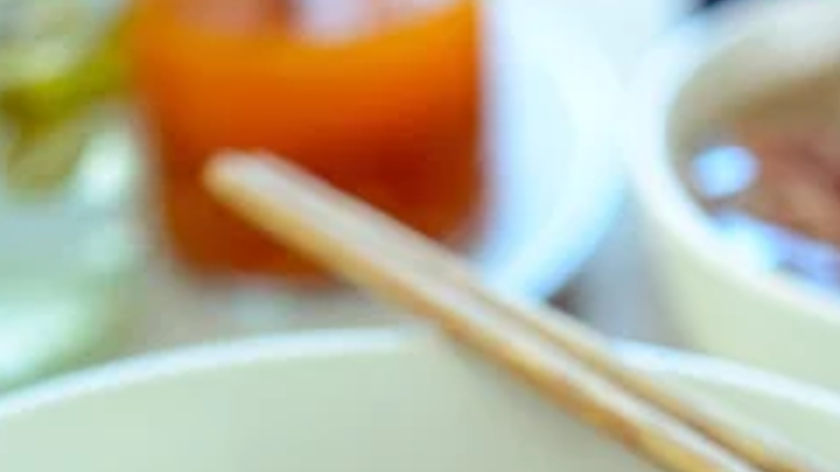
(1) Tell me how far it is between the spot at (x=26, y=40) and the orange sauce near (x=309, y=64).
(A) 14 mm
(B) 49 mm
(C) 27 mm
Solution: (B)
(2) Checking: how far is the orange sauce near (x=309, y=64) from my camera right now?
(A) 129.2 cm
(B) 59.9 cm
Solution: (B)
